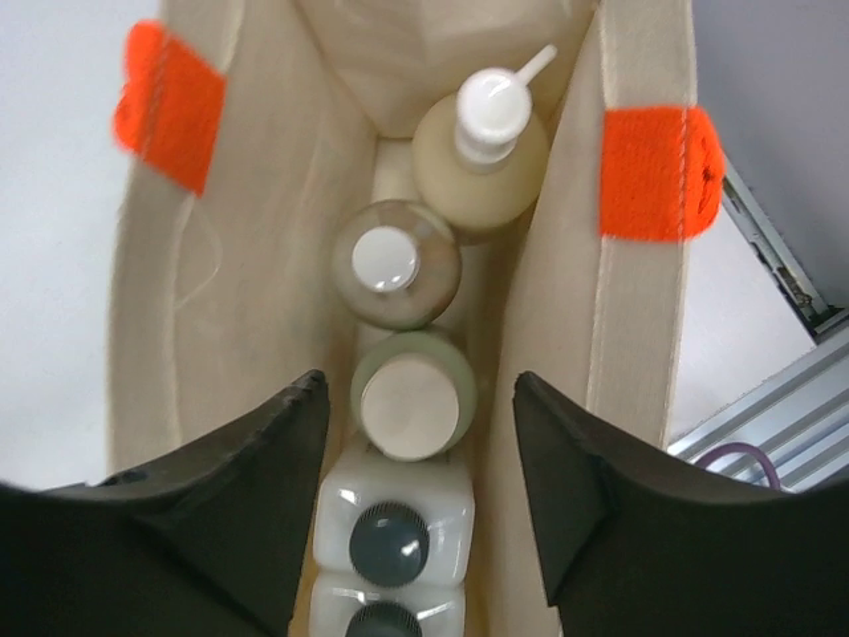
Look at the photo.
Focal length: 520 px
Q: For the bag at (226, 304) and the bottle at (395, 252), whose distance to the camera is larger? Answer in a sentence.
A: Given the bag at (226, 304) and the bottle at (395, 252), the farther one from the lens is the bottle.
